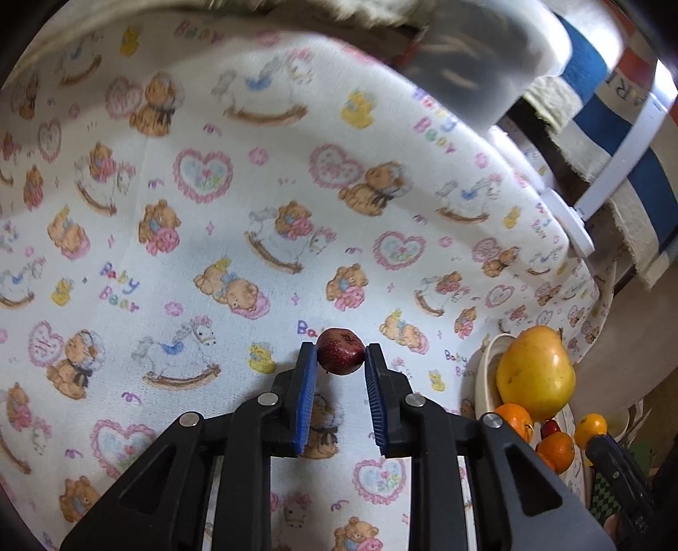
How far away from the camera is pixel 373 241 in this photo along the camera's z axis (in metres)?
0.164

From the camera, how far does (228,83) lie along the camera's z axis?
0.086 metres

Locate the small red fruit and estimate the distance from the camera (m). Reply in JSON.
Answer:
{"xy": [341, 351], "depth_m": 0.122}

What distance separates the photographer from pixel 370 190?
13.7 cm

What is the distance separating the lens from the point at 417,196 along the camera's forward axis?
0.141 metres

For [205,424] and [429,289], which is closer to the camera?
[205,424]

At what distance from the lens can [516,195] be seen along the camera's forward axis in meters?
0.143

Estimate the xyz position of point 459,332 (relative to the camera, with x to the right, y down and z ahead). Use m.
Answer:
(0.118, 0.048, 0.229)

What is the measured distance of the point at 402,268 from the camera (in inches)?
7.17

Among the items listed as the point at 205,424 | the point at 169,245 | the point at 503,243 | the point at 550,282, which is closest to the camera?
the point at 205,424

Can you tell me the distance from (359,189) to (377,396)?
0.105 metres

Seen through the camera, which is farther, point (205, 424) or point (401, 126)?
point (401, 126)

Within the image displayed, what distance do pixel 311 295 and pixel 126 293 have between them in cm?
12.0

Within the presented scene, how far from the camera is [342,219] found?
15.0cm

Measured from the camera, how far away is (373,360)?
0.351 ft

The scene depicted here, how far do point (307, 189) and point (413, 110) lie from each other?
0.071m

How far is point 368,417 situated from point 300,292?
91 millimetres

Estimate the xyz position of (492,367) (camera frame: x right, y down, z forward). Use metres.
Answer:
(0.153, 0.083, 0.214)
